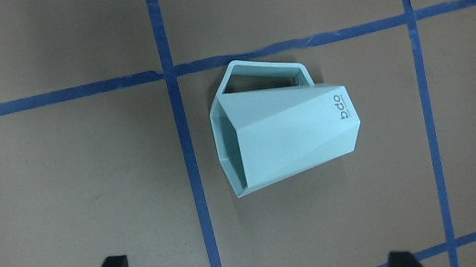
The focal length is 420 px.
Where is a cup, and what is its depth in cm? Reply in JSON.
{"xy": [285, 140], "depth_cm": 31.6}
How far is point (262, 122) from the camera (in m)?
0.311
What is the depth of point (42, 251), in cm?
35.6
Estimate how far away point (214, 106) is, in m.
0.359
